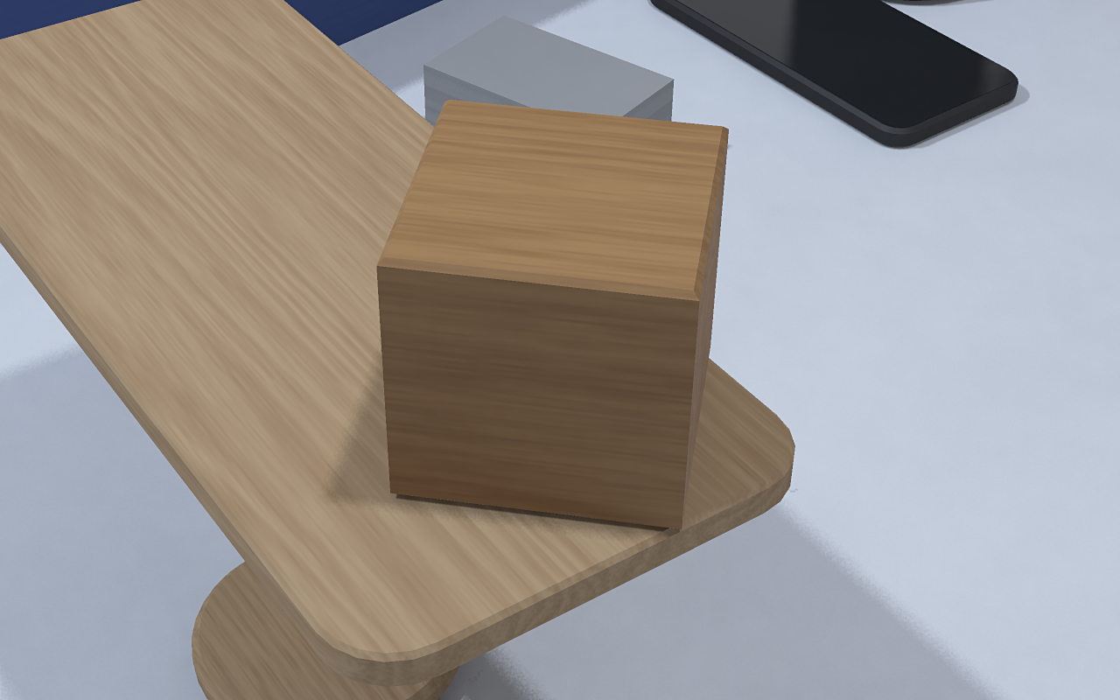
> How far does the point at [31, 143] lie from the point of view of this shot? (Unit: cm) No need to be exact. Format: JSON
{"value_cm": 41}
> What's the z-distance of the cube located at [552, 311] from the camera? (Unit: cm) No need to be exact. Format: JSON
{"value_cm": 29}
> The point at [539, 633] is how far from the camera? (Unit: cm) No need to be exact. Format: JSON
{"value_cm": 46}
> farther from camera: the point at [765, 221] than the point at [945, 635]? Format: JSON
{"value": true}
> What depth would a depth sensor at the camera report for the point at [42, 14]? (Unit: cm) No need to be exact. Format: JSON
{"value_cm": 60}
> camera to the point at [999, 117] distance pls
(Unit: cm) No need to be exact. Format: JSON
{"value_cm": 67}
